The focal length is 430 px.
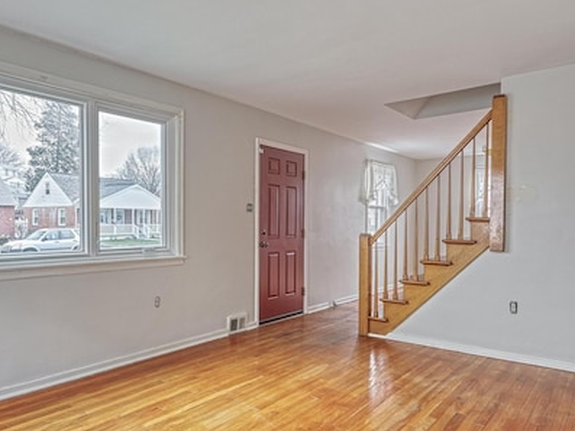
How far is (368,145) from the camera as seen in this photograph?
7.30 metres

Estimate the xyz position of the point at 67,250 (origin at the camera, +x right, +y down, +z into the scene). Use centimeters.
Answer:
(-173, 28, 319)

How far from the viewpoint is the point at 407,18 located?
9.60ft

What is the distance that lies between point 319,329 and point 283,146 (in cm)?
221

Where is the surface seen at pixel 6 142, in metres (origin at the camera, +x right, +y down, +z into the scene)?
(-1.96, -0.51, 2.83)

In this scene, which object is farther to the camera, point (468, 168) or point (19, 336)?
point (468, 168)

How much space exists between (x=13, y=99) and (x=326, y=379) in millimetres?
3090

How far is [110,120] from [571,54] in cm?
367

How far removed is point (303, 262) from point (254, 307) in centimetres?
108

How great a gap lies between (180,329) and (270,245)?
5.20 ft

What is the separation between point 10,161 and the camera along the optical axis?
9.32 ft

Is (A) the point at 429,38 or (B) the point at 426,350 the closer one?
(A) the point at 429,38

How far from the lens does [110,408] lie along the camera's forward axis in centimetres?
263

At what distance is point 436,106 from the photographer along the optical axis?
5.55 metres

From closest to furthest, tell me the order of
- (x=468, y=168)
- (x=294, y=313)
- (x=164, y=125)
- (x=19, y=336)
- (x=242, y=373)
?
(x=19, y=336)
(x=242, y=373)
(x=164, y=125)
(x=294, y=313)
(x=468, y=168)

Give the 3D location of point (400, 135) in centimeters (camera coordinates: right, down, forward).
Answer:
(158, -114, 660)

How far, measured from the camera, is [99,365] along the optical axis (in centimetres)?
327

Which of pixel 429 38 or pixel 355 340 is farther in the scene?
pixel 355 340

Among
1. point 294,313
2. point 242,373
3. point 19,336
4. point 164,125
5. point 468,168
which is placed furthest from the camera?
point 468,168

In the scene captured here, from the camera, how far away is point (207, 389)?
9.94ft

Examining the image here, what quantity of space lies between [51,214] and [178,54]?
5.16 ft

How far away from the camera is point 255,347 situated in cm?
413

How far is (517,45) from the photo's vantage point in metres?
3.47
